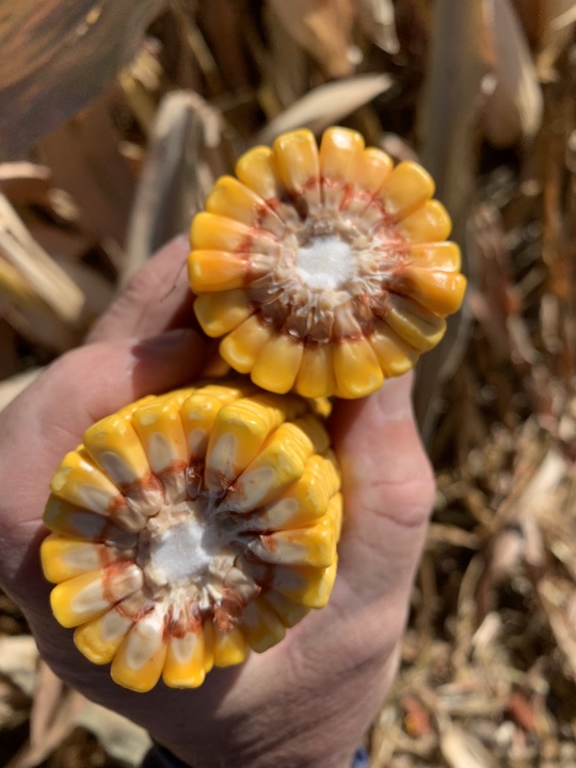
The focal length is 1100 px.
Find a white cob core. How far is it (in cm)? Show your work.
Location: (181, 553)
Endpoints: (155, 573), (209, 530)
Size in pixels = √((209 - 155)² + (573 - 530)²) = 69 px
Actual size ≈ 1.1 cm
Depth = focal length · actual size / size in pixels = 1100 · 1.1 / 69 = 17.5 cm
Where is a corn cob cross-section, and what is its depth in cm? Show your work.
Location: (191, 532)
Endpoints: (76, 643), (313, 415)
Size in pixels = √((313 - 76)² + (643 - 415)²) = 329 px
Actual size ≈ 5.4 cm
Depth = focal length · actual size / size in pixels = 1100 · 5.4 / 329 = 18.1 cm
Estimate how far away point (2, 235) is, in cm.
25.4
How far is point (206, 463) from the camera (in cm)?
17.8
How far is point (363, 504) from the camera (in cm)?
21.9
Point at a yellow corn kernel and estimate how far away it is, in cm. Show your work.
Location: (238, 438)
Endpoints: (207, 484), (265, 396)
Size in pixels = √((265 - 207)² + (484 - 396)²) = 105 px
Actual size ≈ 1.7 cm
Depth = focal length · actual size / size in pixels = 1100 · 1.7 / 105 = 17.8 cm
